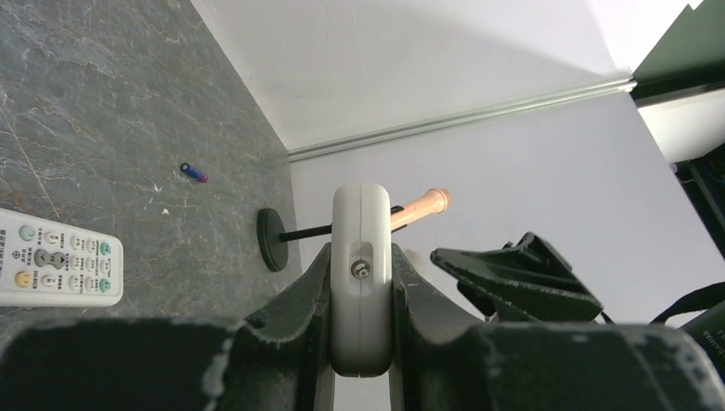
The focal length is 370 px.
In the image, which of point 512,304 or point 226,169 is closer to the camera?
point 512,304

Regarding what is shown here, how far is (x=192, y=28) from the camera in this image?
525 millimetres

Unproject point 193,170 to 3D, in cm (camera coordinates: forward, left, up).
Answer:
(42.6, 20.3, 4.0)

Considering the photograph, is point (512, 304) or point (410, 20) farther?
point (410, 20)

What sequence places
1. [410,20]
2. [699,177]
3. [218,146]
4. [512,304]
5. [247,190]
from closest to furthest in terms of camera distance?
[512,304]
[218,146]
[247,190]
[410,20]
[699,177]

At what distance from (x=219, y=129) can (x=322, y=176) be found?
0.462 meters

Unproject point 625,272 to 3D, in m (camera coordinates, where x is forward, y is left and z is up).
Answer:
(0.816, -0.576, -0.150)

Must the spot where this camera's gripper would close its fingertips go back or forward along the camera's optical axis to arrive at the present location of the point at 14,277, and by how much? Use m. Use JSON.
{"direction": "forward", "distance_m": 0.039}

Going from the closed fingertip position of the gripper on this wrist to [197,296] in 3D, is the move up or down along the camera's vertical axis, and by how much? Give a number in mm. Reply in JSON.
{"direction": "down", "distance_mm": 78}

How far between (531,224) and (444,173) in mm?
246

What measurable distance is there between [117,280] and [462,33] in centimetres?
73.0

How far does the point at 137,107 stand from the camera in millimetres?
357

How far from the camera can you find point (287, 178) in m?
0.897

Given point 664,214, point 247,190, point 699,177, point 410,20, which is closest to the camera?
point 247,190

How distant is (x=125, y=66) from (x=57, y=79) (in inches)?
3.60

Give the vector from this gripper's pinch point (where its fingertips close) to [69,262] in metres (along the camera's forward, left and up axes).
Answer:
(0.072, 0.179, -0.015)

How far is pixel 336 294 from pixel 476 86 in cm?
91.0

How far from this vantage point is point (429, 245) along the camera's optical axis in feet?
2.939

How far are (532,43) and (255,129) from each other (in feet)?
2.046

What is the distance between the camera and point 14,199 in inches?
8.59

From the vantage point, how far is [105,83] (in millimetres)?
318

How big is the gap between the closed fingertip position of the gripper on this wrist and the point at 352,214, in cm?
5.1

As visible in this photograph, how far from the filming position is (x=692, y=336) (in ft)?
0.672

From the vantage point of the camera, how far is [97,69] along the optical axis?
1.022 ft

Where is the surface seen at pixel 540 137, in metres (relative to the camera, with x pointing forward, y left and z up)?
(0.959, -0.451, 0.178)

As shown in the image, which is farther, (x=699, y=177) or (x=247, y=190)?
(x=699, y=177)

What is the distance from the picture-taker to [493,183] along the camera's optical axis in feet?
3.051
